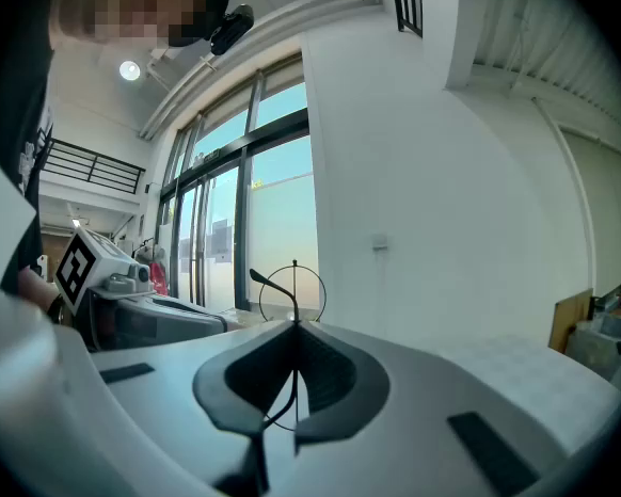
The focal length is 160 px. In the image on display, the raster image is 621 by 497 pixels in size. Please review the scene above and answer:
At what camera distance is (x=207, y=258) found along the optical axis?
185.6 centimetres

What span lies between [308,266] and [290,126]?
1.459 meters

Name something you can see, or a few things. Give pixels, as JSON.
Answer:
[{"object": "round lens", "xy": [293, 291]}]

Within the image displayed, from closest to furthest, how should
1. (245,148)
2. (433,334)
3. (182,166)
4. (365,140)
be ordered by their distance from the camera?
(433,334)
(365,140)
(245,148)
(182,166)

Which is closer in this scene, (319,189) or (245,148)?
(319,189)

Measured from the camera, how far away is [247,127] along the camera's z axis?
5.628ft

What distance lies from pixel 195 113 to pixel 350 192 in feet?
13.286

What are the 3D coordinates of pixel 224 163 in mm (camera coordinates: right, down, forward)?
(-1158, -1155, 1850)

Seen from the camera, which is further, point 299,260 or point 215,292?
point 215,292

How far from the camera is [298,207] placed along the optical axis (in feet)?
4.823

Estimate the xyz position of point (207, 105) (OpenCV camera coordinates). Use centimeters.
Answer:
(-211.9, -301.5, 226.4)

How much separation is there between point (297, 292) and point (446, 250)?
1.179 metres

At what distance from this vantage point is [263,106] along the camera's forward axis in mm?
1805

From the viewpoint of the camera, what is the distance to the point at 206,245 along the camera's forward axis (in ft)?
6.155

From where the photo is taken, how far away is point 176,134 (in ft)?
8.626

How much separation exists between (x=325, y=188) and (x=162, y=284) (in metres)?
2.615

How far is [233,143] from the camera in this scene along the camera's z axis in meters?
1.721

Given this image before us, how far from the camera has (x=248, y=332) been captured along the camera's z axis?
0.281ft
